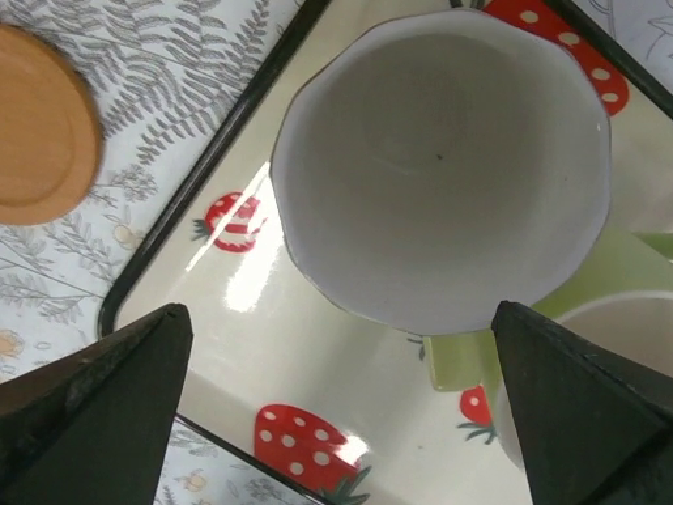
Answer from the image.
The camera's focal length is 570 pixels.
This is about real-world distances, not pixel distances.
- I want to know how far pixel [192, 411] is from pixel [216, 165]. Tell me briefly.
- Just about 5.3 inches.
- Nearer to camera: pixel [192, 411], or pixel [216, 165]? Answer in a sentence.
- It looks like pixel [216, 165] is nearer.
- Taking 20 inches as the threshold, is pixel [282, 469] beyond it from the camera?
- no
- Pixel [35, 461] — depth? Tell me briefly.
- About 3.1 inches from the camera.
